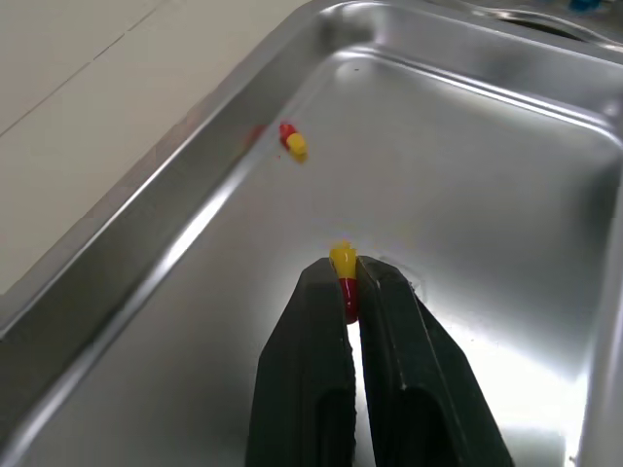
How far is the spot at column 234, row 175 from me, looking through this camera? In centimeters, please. It's 19.3 centimeters away.
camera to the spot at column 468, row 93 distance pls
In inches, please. 8.4 inches.
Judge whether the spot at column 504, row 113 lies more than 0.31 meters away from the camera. No
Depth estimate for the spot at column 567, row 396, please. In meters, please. Roughly 0.135 meters.
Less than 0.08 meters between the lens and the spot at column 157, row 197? No
